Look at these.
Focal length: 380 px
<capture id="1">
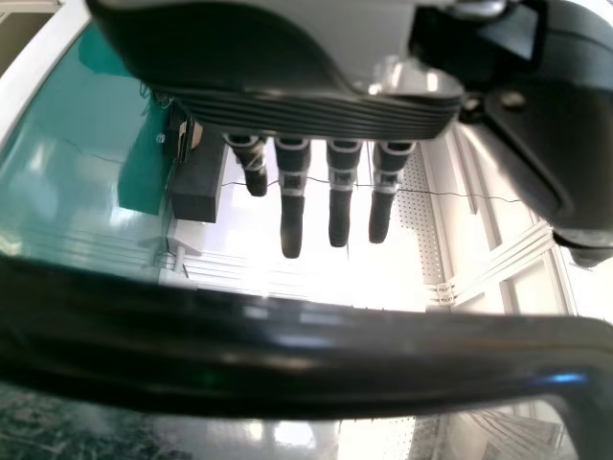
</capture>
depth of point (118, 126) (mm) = 365
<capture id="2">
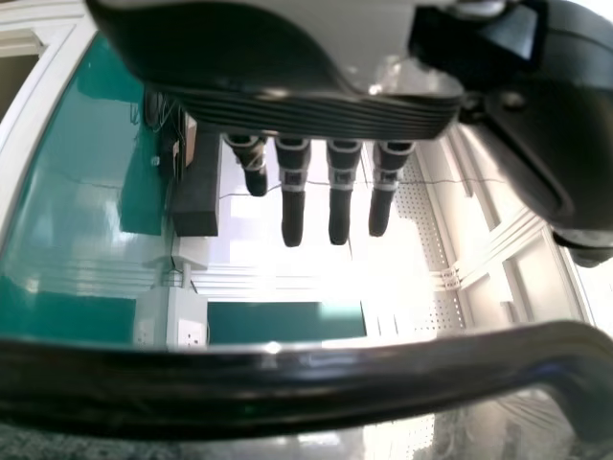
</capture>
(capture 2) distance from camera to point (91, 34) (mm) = 261
